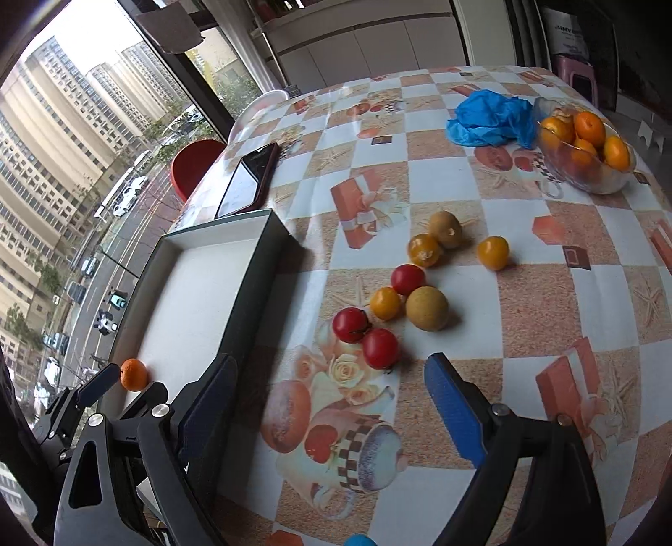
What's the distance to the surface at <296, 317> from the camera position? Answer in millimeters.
198 millimeters from the camera.
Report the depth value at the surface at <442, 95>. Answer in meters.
Approximately 0.297 meters.
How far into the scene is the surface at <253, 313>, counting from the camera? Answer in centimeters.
Close to 20.0 centimeters.
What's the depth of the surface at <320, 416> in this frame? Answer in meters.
The surface at <320, 416> sits about 0.154 meters away.
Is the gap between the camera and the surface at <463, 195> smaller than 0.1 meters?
No.
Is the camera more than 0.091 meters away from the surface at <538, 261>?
Yes.
